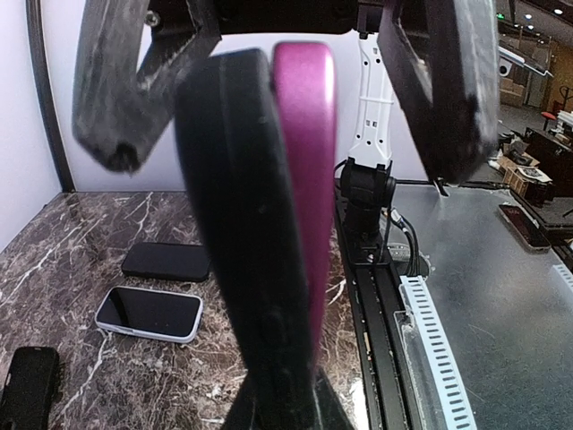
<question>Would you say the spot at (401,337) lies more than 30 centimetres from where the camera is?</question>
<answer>yes</answer>
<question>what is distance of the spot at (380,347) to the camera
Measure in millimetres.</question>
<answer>approximately 351 millimetres</answer>
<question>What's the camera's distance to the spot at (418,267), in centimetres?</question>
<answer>approximately 46.9 centimetres</answer>
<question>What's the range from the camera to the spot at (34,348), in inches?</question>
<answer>approximately 11.5 inches</answer>
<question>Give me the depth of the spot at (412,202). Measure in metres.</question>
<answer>approximately 0.647 metres</answer>
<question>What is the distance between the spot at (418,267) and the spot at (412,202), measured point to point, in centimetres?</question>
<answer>approximately 22.3 centimetres</answer>
